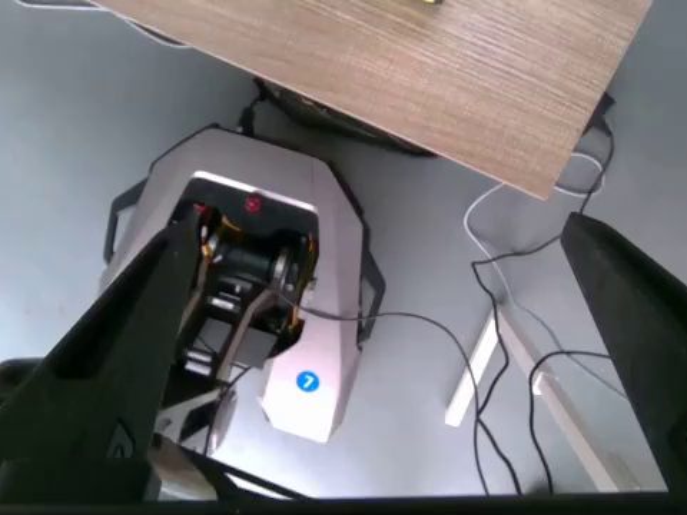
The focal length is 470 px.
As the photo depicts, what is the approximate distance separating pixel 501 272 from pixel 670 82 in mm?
536

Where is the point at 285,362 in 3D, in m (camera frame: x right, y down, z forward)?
(-0.121, 0.222, 0.986)

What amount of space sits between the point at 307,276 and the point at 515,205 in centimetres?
52.6

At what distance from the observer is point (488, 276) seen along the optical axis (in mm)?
1161

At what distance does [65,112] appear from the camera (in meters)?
1.114

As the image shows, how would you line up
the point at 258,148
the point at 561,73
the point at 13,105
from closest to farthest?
1. the point at 561,73
2. the point at 258,148
3. the point at 13,105

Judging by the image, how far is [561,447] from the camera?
4.091 ft

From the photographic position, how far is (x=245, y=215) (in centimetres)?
92.6

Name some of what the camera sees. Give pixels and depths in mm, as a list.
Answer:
- grey floor (0, 143): 1147 mm

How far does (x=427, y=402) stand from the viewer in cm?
123.8

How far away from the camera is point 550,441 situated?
1.245 metres

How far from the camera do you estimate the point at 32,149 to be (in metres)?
1.144

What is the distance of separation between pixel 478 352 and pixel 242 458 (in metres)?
0.710

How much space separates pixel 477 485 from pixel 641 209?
2.691 ft

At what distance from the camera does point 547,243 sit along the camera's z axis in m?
1.129

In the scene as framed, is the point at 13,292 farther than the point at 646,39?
Yes

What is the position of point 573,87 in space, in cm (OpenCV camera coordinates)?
(17.8, -13.2, 36.3)

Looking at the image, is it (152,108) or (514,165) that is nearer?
(514,165)
